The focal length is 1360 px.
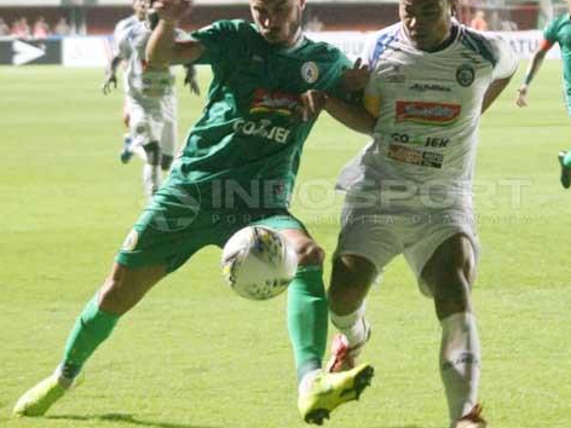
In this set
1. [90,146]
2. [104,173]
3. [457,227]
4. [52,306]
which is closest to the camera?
[457,227]

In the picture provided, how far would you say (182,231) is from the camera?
6281 millimetres

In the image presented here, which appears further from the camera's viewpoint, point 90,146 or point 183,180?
point 90,146

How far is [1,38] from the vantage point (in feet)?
166

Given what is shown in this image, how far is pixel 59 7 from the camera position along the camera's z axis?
57.5 metres

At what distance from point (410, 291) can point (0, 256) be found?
3.81m

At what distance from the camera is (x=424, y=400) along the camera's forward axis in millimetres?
6623

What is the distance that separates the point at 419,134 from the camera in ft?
20.3

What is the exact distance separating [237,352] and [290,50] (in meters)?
2.22

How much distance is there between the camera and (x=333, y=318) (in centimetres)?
645

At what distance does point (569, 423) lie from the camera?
6.09m

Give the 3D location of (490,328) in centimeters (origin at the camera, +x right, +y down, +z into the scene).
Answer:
(127, 71, 835)

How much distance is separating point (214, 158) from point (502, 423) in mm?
1781

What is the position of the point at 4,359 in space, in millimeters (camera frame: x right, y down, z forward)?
(-1580, 819, 7701)

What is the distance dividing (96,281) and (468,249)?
4.96 meters

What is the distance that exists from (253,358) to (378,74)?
209 cm

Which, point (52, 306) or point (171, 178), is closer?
point (171, 178)

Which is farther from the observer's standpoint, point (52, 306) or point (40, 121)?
point (40, 121)

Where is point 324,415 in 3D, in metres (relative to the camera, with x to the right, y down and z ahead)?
(0.15, 0.79, 5.31)

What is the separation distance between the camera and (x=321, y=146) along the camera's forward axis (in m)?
21.6

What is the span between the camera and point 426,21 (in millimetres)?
6003

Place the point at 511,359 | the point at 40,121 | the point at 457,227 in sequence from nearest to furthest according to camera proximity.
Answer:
the point at 457,227, the point at 511,359, the point at 40,121

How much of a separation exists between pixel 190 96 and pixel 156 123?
740 inches
